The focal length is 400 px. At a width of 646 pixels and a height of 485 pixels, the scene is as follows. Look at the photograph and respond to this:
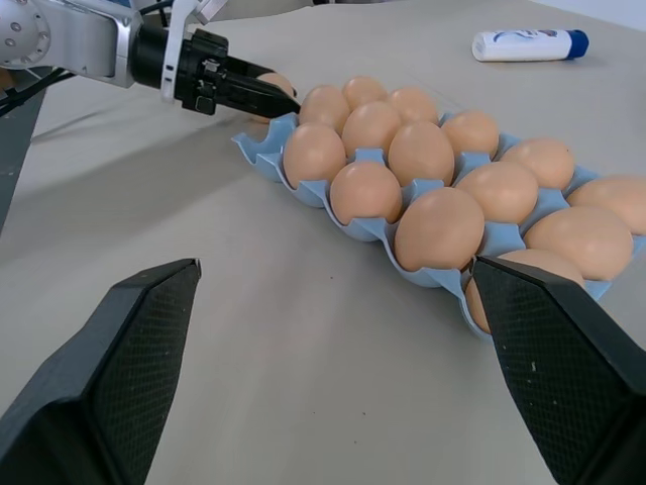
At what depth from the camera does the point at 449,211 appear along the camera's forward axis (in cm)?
19.6

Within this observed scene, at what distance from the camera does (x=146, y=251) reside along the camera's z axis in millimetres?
253

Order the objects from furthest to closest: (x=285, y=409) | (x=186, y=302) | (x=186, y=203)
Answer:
(x=186, y=203)
(x=285, y=409)
(x=186, y=302)

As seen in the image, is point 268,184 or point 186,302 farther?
point 268,184

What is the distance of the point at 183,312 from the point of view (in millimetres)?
91

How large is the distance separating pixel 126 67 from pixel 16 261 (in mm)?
166

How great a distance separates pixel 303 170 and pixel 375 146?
0.189ft

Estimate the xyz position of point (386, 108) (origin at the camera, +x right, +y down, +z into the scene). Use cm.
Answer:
(5.0, -9.4, 28.1)

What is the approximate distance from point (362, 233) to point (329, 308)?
0.151ft

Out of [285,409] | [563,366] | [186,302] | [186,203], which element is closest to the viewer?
[563,366]

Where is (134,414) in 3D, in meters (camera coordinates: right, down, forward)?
(-0.030, 0.029, 0.066)

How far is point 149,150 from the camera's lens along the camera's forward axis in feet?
1.14

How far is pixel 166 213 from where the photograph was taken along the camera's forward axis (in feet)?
0.92

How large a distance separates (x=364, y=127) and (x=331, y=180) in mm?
52

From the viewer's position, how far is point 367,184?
0.718 feet

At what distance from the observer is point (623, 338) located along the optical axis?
63mm

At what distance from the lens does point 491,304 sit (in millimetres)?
96

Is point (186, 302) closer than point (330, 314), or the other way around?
point (186, 302)

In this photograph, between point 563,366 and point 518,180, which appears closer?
point 563,366

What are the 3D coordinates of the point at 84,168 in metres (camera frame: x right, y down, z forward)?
(-0.194, -0.061, 0.329)

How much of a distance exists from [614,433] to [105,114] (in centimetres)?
45.6

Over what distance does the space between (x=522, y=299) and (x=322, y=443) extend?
0.11 meters

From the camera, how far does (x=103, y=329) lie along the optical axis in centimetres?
6.4
